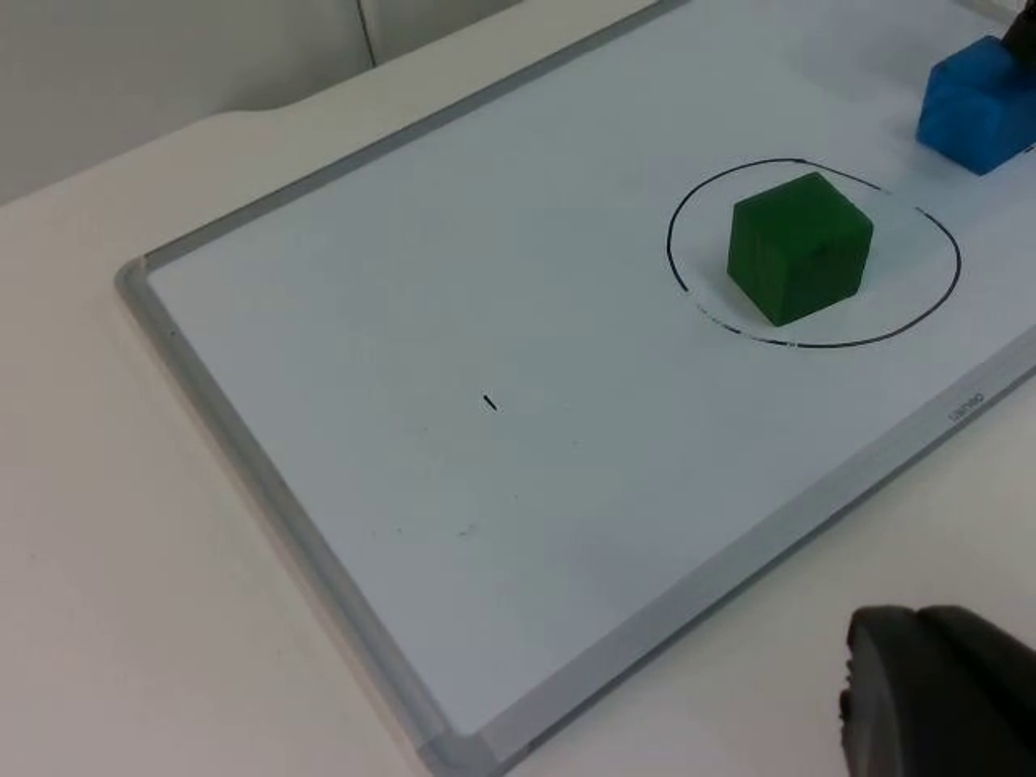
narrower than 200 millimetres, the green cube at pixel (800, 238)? yes
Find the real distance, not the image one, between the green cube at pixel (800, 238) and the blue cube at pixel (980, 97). 161 millimetres
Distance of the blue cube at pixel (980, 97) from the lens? 553 millimetres
